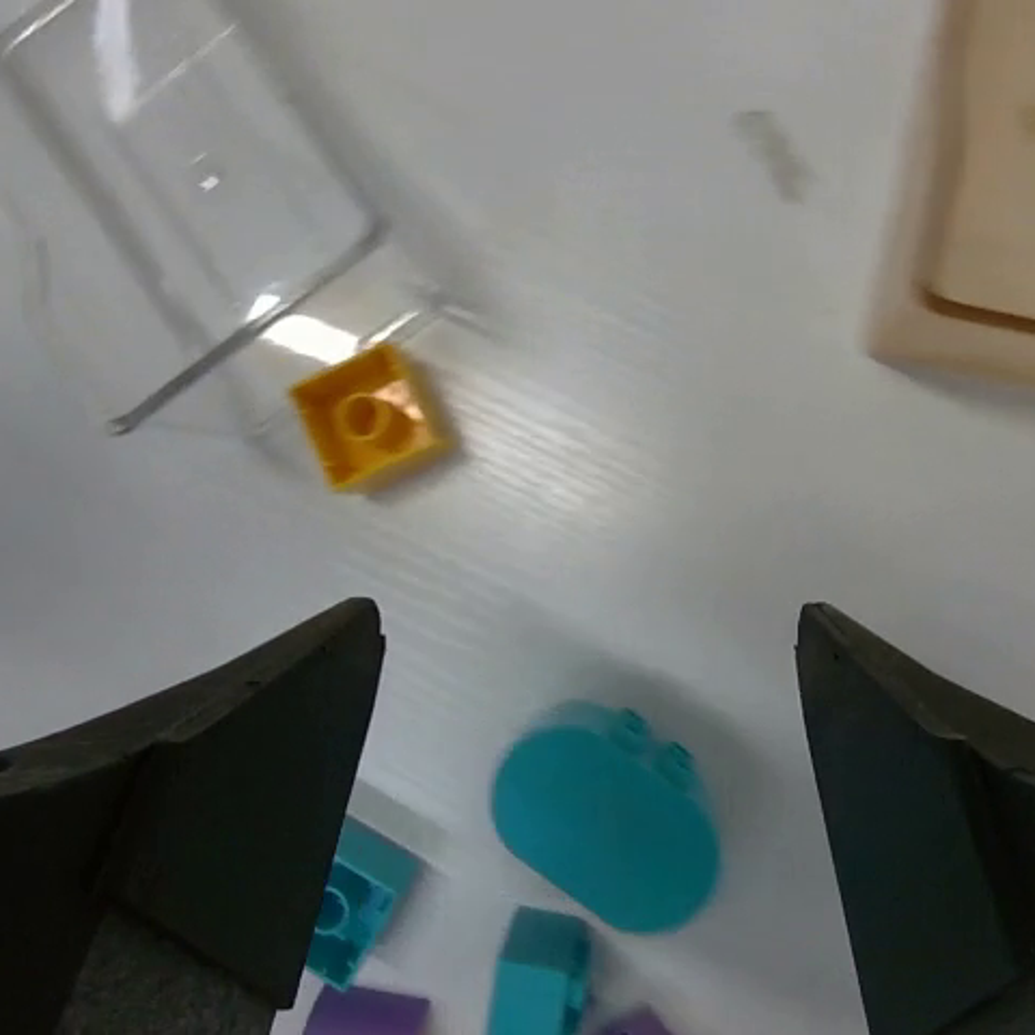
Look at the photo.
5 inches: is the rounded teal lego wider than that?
no

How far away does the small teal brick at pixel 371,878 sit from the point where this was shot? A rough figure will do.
9 inches

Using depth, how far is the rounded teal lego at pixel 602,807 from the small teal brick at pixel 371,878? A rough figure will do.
3 inches

